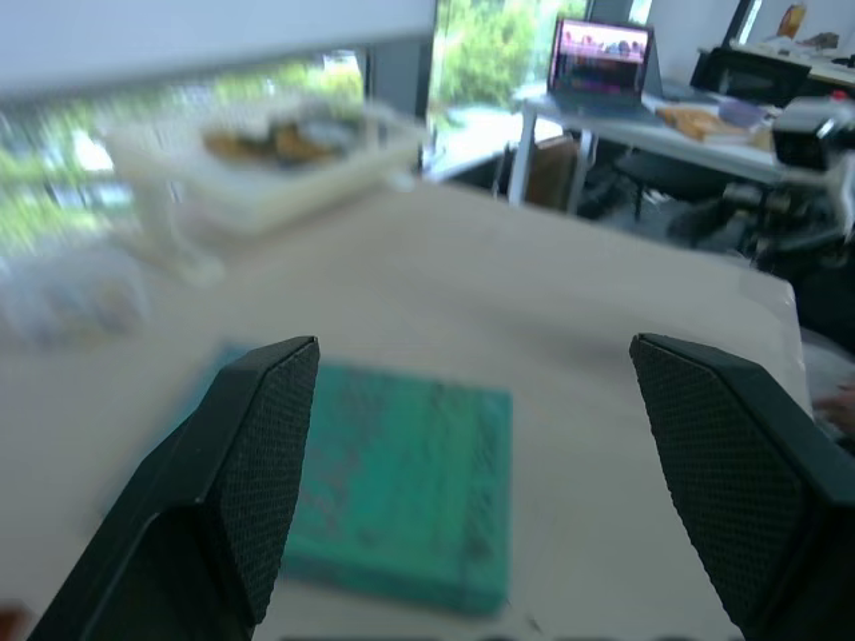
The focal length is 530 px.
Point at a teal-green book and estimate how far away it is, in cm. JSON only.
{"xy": [389, 498], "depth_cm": 29.7}
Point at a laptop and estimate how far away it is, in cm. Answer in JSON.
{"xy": [604, 55], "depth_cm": 128.8}
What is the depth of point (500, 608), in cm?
28.3
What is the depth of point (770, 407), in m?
0.070
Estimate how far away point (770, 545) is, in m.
0.065
